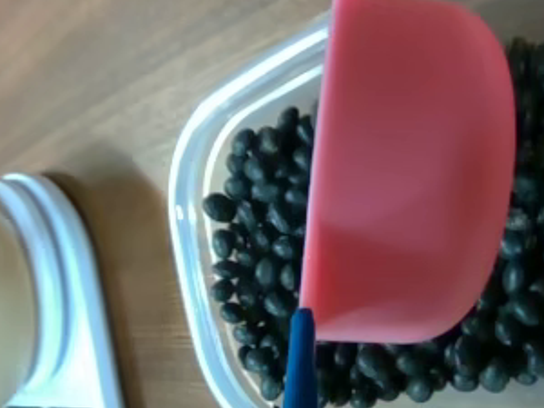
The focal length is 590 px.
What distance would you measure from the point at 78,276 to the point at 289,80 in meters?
0.236

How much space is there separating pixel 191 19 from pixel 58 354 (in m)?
0.215

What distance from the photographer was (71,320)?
0.360 m

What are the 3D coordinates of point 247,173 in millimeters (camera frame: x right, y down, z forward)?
(-7, -10, 186)

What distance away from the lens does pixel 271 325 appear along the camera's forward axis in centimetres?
18.4

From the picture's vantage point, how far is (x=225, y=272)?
19.1 cm

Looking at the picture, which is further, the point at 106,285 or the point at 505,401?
the point at 106,285

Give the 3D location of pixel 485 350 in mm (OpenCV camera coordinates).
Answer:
(60, 42, 162)

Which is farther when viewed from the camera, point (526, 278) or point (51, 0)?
point (51, 0)

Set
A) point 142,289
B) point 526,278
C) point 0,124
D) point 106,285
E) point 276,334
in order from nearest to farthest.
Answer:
1. point 526,278
2. point 276,334
3. point 142,289
4. point 106,285
5. point 0,124

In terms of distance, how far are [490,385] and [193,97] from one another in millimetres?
204

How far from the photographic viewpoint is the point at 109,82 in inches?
13.95

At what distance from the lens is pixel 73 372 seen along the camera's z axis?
1.205ft

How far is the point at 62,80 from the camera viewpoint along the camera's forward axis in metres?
0.393

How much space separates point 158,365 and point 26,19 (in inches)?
10.15

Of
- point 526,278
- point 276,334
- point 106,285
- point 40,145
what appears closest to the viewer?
point 526,278

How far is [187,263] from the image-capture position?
0.197 metres

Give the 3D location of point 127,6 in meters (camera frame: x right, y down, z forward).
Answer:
(-0.080, -0.110, 0.336)

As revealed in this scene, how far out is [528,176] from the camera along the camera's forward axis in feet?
0.524

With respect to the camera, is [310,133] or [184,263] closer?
[310,133]

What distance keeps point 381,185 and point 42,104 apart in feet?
1.175

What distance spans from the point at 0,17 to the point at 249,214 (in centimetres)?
35.5

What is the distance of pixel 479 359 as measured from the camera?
16.1cm
